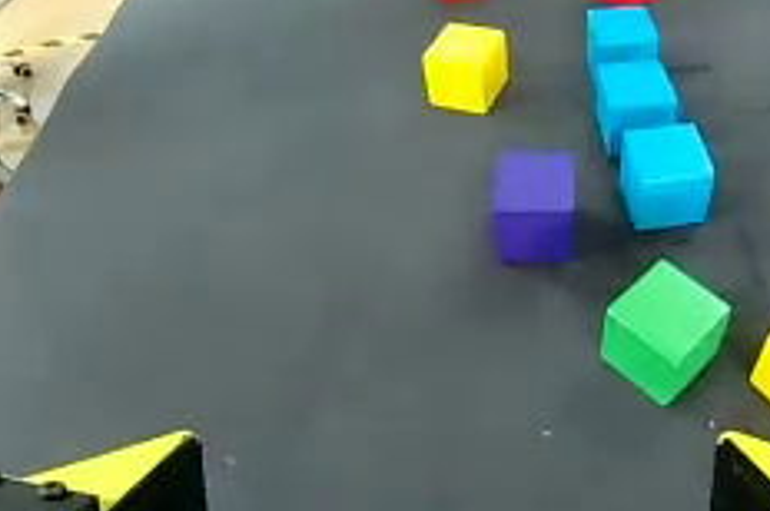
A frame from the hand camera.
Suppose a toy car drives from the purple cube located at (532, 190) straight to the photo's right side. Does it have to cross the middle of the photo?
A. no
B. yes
A
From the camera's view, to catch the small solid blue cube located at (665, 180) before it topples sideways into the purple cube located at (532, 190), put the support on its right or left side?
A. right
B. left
B
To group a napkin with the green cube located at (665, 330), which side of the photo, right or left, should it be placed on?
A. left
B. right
B
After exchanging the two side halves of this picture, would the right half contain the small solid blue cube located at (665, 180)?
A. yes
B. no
B
